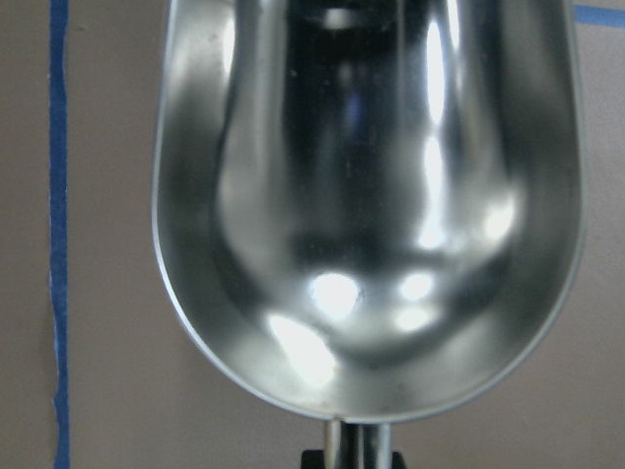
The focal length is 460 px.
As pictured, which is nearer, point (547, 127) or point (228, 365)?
point (228, 365)

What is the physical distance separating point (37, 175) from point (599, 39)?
13.81 inches

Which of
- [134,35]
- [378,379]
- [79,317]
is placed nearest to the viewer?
[378,379]

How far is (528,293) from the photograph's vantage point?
15.6 centimetres

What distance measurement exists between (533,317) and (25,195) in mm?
269

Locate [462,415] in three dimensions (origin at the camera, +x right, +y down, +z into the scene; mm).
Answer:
(105, 126, 317)

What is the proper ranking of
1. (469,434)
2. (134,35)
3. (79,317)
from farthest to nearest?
(469,434)
(79,317)
(134,35)

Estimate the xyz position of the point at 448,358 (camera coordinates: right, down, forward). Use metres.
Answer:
(0.043, 0.040, 0.146)

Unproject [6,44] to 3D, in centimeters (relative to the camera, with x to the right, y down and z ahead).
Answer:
(-16.8, -10.4, 24.9)

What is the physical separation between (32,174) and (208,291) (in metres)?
0.172

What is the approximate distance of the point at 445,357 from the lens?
14.6 cm

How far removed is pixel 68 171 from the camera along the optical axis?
0.264 metres

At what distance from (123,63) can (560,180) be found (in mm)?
230

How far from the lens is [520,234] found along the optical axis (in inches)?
6.39

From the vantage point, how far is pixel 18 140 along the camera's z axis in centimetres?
25.8

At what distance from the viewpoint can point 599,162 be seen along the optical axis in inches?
11.72

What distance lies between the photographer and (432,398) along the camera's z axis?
0.135m

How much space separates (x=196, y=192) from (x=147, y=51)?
134 millimetres

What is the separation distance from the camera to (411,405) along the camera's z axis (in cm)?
13.3

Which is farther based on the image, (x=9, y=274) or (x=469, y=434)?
(x=469, y=434)

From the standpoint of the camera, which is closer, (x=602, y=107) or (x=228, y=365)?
(x=228, y=365)

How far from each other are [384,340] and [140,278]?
0.597 ft

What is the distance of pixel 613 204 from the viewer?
0.996 ft
